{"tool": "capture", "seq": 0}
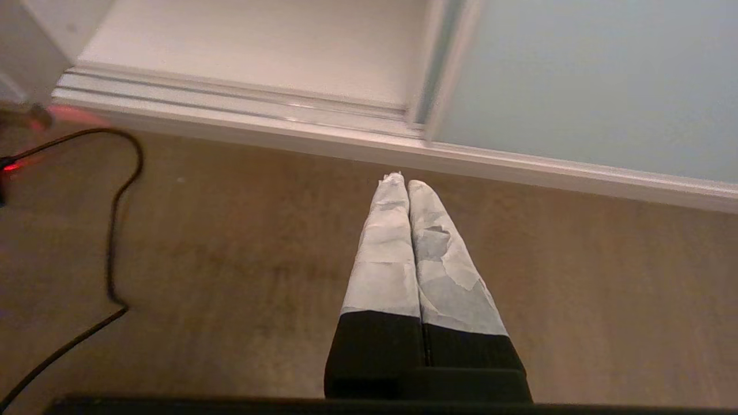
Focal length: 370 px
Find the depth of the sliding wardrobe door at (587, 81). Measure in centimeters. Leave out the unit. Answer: 58.3
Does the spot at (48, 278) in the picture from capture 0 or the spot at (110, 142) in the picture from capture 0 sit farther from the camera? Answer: spot at (110, 142) in the picture from capture 0
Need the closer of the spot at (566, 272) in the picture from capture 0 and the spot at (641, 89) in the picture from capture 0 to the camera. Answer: spot at (641, 89) in the picture from capture 0
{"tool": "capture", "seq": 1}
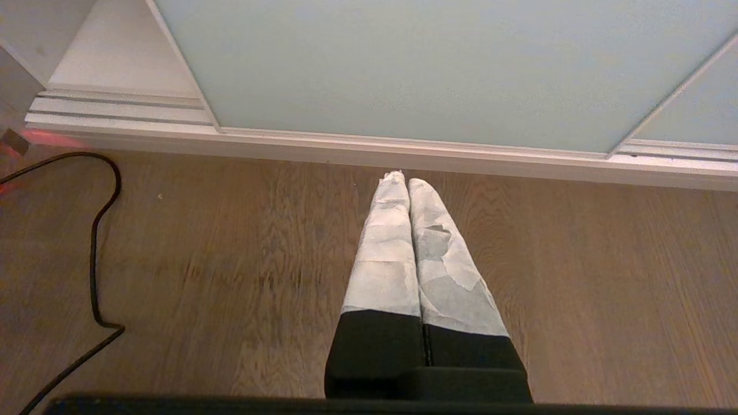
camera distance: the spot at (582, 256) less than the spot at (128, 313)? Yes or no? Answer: no
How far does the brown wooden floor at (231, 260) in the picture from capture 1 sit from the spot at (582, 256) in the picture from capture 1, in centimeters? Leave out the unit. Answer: 72.7
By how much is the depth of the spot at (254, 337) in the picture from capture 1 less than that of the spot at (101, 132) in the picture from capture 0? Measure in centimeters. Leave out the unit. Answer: 14.6
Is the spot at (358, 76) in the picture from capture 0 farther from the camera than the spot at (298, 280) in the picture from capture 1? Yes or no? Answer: yes
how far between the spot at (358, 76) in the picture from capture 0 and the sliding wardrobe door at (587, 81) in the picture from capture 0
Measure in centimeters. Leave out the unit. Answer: 46.1
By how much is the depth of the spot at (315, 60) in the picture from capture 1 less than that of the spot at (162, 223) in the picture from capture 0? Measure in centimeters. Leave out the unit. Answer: 15.2
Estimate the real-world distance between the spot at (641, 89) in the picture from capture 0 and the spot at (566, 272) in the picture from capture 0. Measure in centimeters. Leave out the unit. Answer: 38.2
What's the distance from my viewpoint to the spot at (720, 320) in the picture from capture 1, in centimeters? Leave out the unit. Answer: 75.2
